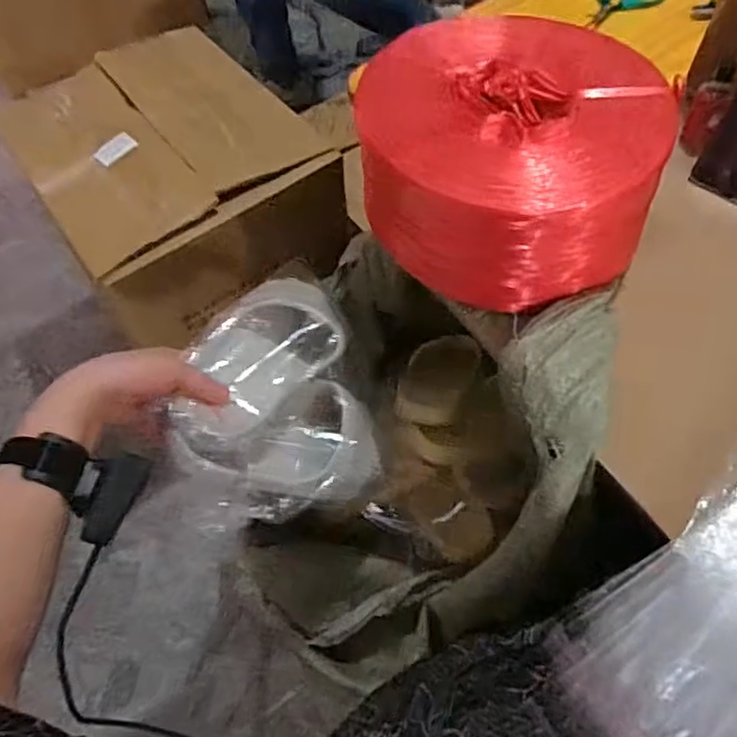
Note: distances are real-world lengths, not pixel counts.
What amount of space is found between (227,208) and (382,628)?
0.595 m

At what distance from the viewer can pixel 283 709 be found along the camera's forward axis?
104.7 cm

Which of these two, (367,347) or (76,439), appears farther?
(367,347)

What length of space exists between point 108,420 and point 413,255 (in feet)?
0.999

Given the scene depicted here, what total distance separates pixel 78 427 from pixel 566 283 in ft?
1.403

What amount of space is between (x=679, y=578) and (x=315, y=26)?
83.14 inches

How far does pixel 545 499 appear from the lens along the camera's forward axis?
522mm

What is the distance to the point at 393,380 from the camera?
0.806 meters

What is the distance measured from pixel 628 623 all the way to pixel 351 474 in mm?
284

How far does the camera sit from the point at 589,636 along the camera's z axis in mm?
462

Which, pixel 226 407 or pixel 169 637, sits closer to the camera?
pixel 226 407

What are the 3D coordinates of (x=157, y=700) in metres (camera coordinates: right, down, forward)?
(-0.353, 0.555, 1.074)

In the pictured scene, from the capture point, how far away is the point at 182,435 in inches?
20.64

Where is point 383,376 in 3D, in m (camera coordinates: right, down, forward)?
(0.019, 0.010, 0.802)

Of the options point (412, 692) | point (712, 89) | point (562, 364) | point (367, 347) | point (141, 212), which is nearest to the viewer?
point (562, 364)

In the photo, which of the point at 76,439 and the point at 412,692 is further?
the point at 412,692

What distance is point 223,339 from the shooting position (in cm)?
58.1

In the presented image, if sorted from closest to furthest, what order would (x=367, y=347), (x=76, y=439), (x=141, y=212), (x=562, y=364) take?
(x=76, y=439)
(x=562, y=364)
(x=367, y=347)
(x=141, y=212)

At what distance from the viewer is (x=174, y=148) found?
930 millimetres

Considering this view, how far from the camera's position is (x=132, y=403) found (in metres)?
0.495

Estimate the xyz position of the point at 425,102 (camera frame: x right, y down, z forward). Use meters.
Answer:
(0.050, -0.232, 0.562)

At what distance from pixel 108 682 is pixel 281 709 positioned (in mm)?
297

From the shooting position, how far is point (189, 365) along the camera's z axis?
21.02 inches
